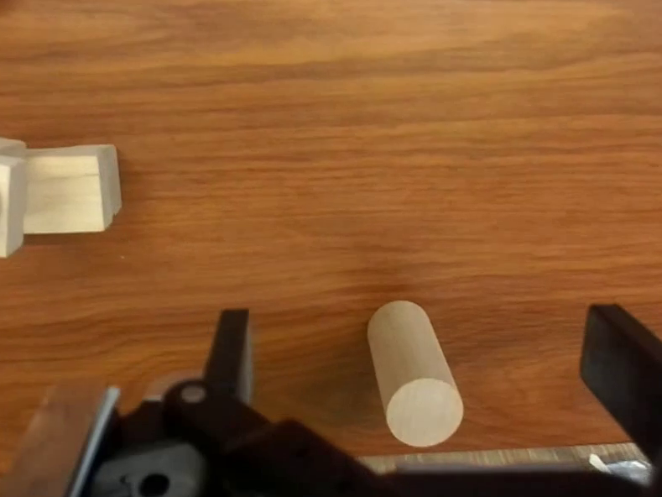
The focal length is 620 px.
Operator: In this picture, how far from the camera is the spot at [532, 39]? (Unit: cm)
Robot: 27.3
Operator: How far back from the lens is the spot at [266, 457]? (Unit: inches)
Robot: 3.5
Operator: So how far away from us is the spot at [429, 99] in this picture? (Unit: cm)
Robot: 27.7
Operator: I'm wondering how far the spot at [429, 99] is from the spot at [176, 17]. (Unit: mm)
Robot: 114
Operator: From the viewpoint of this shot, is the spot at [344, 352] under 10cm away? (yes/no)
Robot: no
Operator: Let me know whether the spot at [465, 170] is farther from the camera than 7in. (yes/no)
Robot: yes
